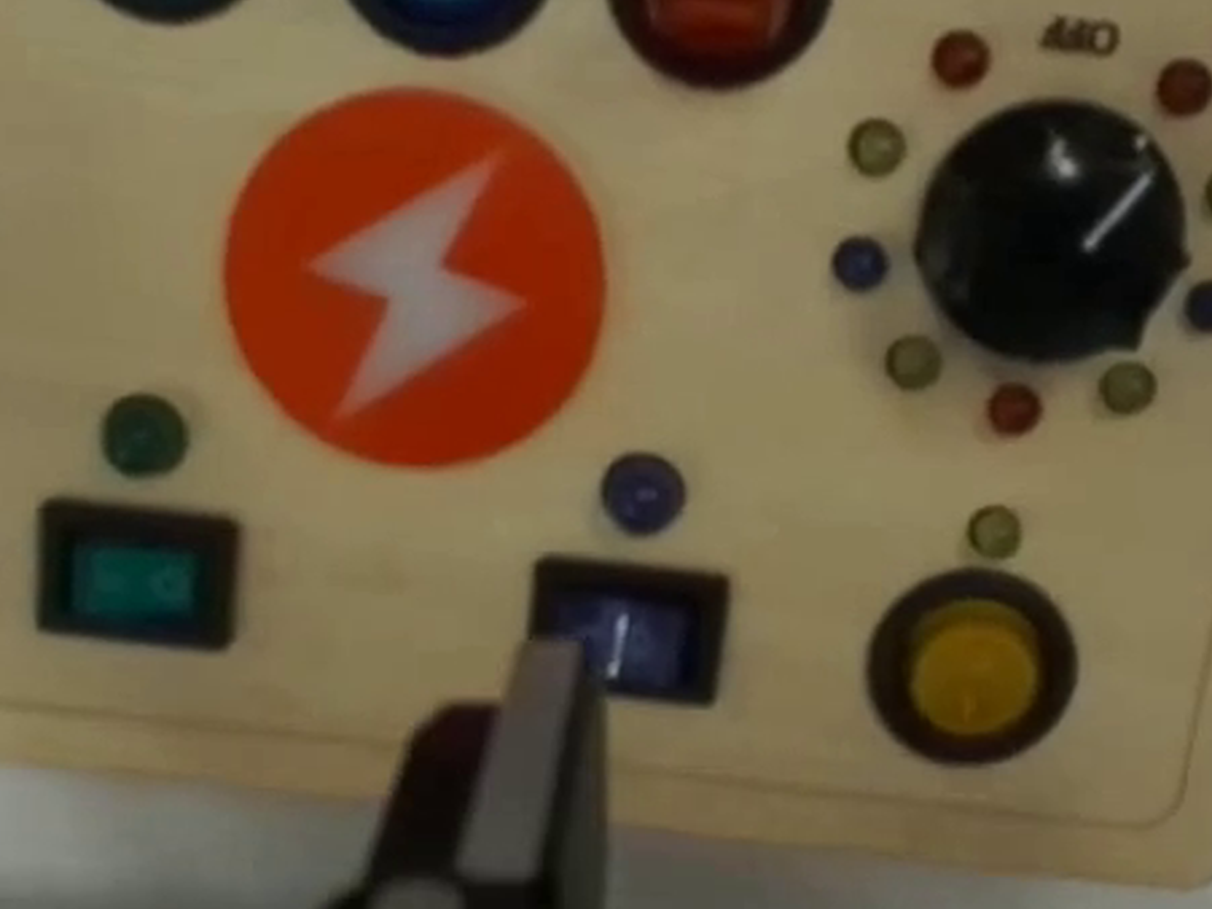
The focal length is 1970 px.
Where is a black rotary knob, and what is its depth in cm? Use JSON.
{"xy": [1049, 238], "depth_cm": 18.5}
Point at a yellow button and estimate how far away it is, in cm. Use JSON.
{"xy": [979, 646], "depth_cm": 20.8}
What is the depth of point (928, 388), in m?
0.203
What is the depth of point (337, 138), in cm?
19.9
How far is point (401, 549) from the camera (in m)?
0.211
